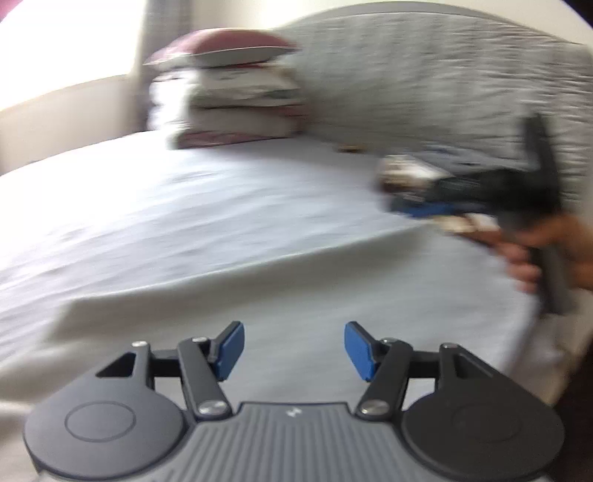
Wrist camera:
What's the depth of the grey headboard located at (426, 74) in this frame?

65.9cm

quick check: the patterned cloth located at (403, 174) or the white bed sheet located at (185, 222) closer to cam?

the white bed sheet

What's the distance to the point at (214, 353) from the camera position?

9.5cm

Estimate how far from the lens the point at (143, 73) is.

163.8cm

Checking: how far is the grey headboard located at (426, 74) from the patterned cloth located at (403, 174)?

49.6cm

